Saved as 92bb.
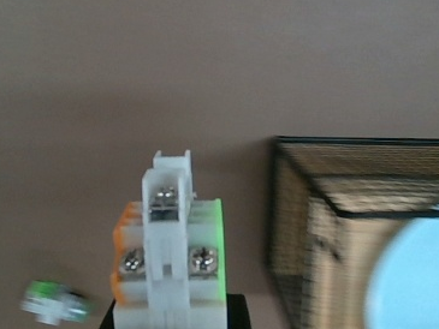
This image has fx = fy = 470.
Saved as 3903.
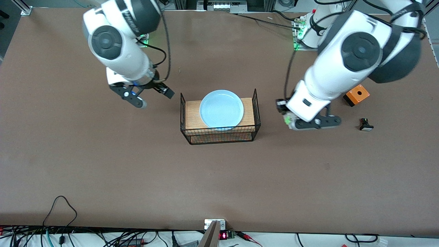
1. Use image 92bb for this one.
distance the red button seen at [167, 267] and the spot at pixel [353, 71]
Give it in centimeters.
The distance from the red button seen at [167, 267] to the spot at pixel [353, 71] is 42.9 cm.
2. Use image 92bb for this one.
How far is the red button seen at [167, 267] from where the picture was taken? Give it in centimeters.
The photo places the red button seen at [167, 267] at a depth of 12.2 cm.
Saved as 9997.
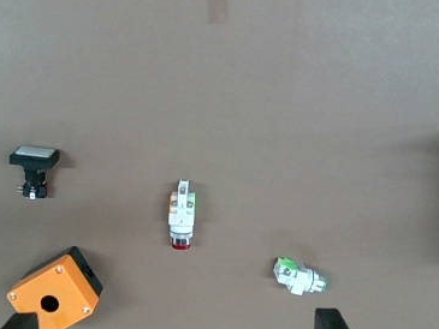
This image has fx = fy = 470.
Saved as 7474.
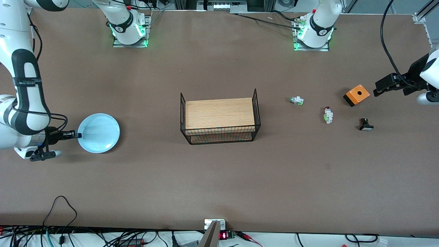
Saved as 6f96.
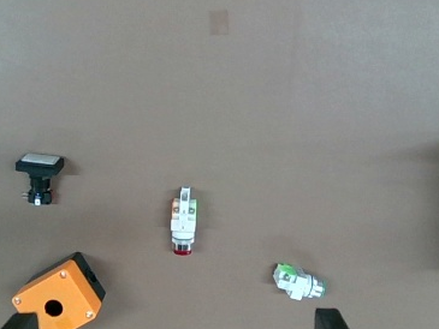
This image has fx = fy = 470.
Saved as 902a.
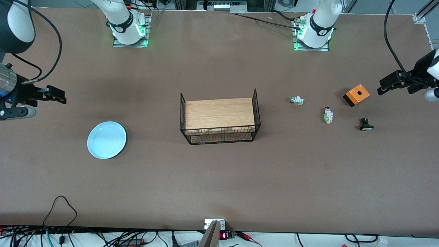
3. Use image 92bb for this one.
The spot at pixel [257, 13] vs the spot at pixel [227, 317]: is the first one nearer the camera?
No.
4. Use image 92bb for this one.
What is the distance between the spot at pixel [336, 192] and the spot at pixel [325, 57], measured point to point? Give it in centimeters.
Straight-line distance, the spot at pixel [336, 192] to the spot at pixel [325, 57]: 18.9 cm.
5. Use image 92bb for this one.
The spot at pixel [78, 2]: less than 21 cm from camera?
No.
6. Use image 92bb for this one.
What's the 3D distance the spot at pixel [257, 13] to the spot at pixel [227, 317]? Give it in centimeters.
A string stretched from the spot at pixel [257, 13] to the spot at pixel [227, 317] would measure 39.6 cm.
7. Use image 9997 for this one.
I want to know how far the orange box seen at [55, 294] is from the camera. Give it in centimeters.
The photo places the orange box seen at [55, 294] at a depth of 54.1 cm.
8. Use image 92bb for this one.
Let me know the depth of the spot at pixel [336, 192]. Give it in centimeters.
Along the camera's viewing axis, the spot at pixel [336, 192] is 36.6 cm out.
